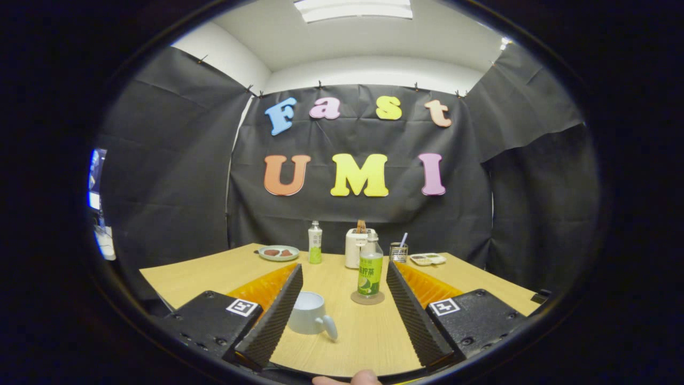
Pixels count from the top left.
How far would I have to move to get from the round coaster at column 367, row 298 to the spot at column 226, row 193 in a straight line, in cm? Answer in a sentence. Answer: The Euclidean distance from the round coaster at column 367, row 298 to the spot at column 226, row 193 measures 113.2 centimetres.
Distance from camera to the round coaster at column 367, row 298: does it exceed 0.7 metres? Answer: No.
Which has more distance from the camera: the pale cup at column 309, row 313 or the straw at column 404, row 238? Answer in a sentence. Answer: Of the two, the straw at column 404, row 238 and the pale cup at column 309, row 313, the farther is the straw.
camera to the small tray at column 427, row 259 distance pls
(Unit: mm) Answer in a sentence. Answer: The z-distance from the camera to the small tray at column 427, row 259 is 662 millimetres.
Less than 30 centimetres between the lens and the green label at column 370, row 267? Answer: No.
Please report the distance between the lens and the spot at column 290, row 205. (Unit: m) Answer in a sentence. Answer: From where the picture was taken, the spot at column 290, row 205 is about 0.982 metres away.
